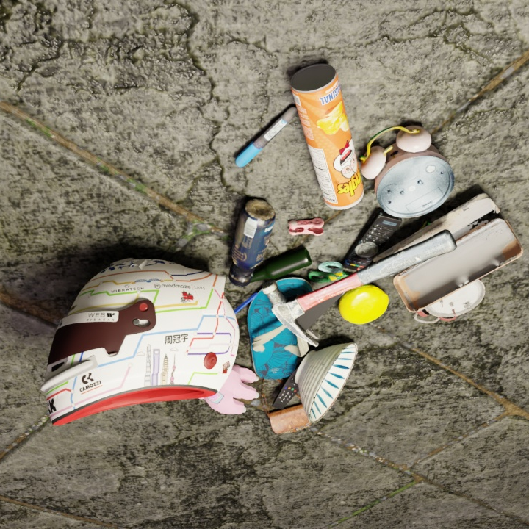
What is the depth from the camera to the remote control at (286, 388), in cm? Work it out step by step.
Edges: (295, 371), (274, 408)
Real span across the line of sight: about 8.8 cm
Span in the image = sqrt((295 - 274)^2 + (408 - 371)^2) = 43 px
Focal length: about 670 px
Depth = focal length * real span / span in the image = 670 * 8.8 / 43 = 137.1 cm
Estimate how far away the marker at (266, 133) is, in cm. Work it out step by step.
Edges: (236, 165), (295, 107)
Real span across the line of sight: about 11.8 cm
Span in the image = sqrt((295 - 236)^2 + (165 - 107)^2) = 83 px
Depth = focal length * real span / span in the image = 670 * 11.8 / 83 = 95.3 cm
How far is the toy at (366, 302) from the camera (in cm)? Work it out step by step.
Edges: (338, 304), (388, 304)
Real span across the line of sight: about 9.2 cm
Span in the image = 388 - 338 = 50 px
Depth = focal length * real span / span in the image = 670 * 9.2 / 50 = 123.3 cm
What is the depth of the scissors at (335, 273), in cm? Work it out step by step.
Edges: (307, 277), (363, 267)
Real span across the line of sight: about 9.9 cm
Span in the image = sqrt((363 - 307)^2 + (277 - 267)^2) = 57 px
Depth = focal length * real span / span in the image = 670 * 9.9 / 57 = 116.4 cm
